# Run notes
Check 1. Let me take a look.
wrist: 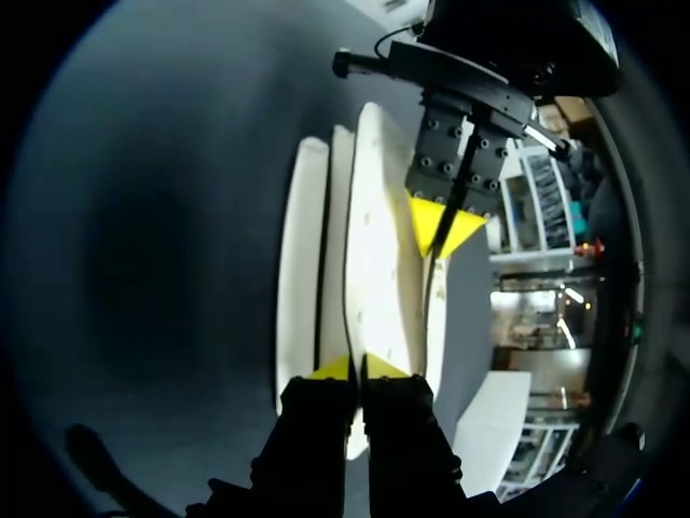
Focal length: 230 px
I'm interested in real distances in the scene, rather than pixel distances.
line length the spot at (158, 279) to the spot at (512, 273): 307 cm
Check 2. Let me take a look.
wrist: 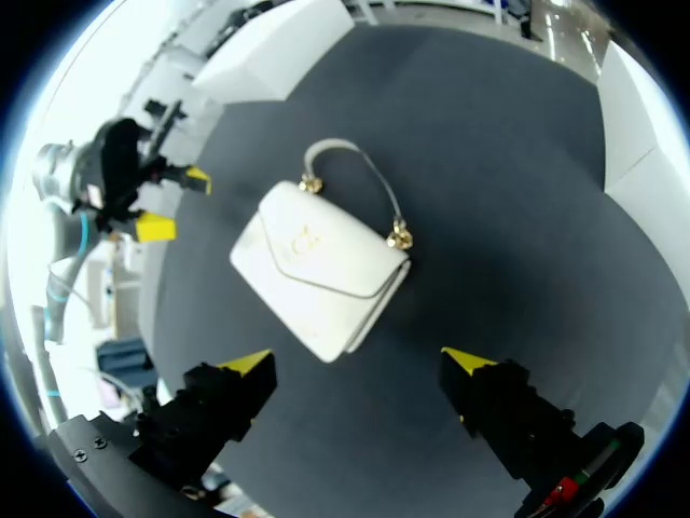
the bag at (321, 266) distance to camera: 23 cm
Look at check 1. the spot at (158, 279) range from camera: 8 cm
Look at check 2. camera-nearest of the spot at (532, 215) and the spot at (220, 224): the spot at (532, 215)
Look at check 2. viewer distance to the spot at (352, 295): 21 cm
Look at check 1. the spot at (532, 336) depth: 282 cm
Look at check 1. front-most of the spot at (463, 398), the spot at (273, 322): the spot at (273, 322)
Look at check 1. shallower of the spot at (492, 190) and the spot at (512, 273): the spot at (492, 190)
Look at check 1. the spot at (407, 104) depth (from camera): 30 cm
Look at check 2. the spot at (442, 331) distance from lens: 23 cm
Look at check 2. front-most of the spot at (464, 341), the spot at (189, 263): the spot at (464, 341)
